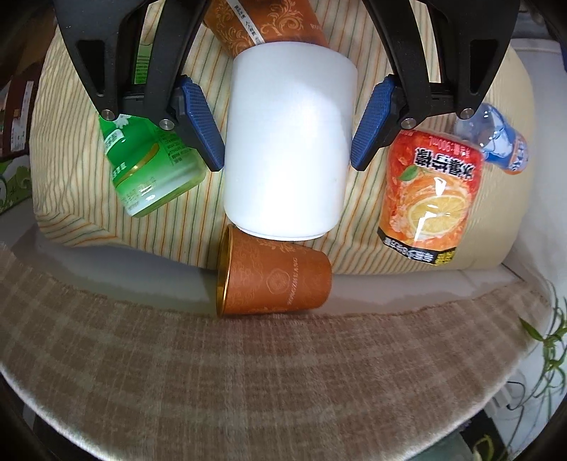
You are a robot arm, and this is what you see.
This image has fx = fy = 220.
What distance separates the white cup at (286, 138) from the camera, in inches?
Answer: 3.2
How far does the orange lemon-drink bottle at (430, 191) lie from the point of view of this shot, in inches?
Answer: 5.2
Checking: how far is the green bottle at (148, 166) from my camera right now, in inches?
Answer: 3.7
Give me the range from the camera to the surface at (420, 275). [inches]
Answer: 9.2
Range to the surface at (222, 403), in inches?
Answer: 3.5
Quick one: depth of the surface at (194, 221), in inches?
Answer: 6.5
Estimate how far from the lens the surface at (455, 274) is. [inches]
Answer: 9.8
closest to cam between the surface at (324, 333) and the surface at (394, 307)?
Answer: surface at (324, 333)
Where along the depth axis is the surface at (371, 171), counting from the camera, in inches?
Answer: 6.6
